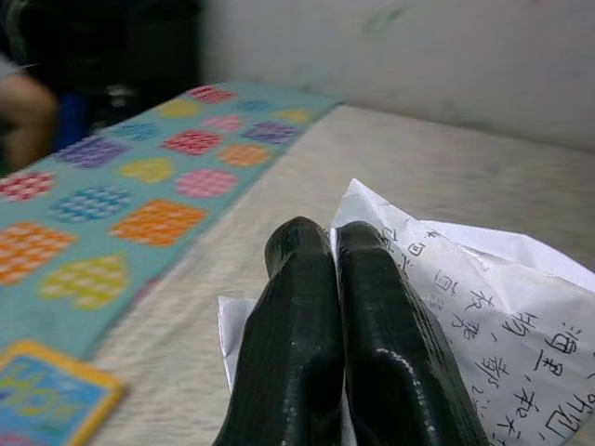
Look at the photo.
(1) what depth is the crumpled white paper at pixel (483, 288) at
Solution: 3.2 inches
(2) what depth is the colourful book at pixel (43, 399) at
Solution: 16.5 inches
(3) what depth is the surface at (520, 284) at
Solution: 3.1 inches
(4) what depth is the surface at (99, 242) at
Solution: 25.7 inches
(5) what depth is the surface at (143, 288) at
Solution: 22.5 inches
